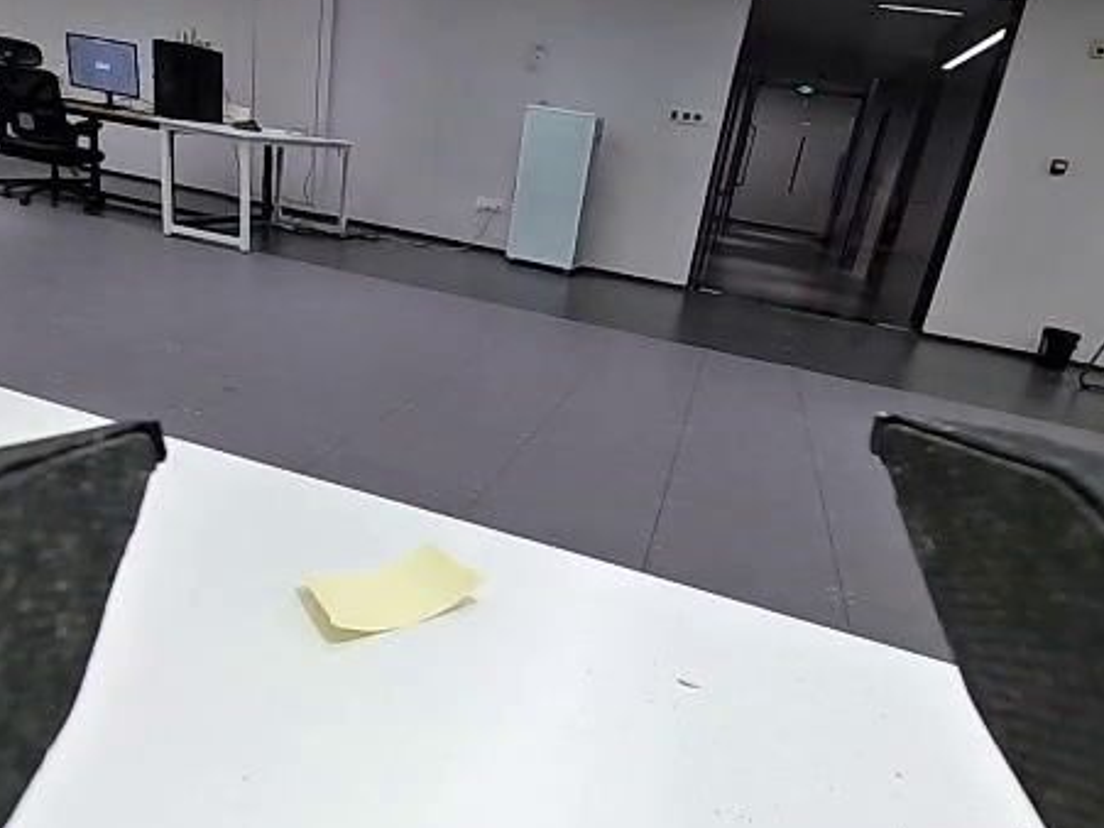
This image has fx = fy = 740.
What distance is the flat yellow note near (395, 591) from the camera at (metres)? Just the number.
0.450
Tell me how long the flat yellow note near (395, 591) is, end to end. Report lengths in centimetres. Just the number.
10.2
